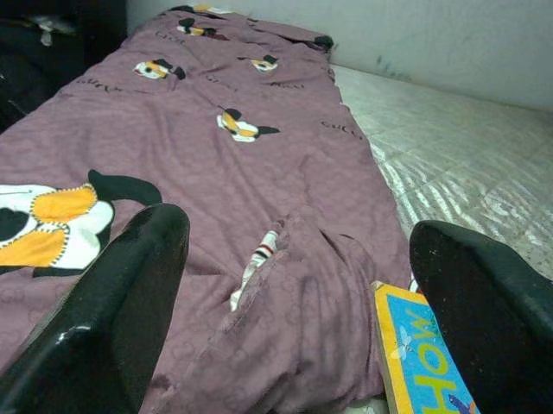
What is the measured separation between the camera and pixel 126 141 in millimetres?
562

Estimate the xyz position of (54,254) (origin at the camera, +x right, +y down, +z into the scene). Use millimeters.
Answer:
(-228, 49, 356)

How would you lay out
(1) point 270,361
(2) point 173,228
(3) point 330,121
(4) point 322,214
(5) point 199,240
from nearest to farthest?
(2) point 173,228
(1) point 270,361
(5) point 199,240
(4) point 322,214
(3) point 330,121

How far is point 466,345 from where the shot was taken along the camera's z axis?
7.4 centimetres

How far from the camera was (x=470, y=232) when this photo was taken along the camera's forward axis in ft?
0.282

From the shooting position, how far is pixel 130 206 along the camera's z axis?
416mm

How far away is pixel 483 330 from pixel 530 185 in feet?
3.131

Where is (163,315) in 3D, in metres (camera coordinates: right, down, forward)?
(-0.027, 0.026, 0.083)

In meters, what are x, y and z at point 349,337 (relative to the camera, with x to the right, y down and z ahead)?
(0.063, 0.117, 0.313)

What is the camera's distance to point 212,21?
4.006 feet

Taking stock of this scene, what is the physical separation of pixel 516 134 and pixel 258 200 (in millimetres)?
1101

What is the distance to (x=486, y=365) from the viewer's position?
68 mm

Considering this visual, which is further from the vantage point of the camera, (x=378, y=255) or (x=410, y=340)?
(x=378, y=255)

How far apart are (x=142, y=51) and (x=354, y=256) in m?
0.841

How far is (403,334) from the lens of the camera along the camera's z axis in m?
0.358

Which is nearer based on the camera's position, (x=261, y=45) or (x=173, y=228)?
(x=173, y=228)

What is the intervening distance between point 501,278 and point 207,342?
8.24 inches

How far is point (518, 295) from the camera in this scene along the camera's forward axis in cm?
6.2

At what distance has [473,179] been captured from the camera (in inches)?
31.12

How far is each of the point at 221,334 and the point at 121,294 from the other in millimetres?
195

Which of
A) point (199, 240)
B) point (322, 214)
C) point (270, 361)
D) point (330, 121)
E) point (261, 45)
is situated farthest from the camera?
point (261, 45)

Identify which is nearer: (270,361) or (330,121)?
(270,361)

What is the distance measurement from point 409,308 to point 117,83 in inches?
28.36
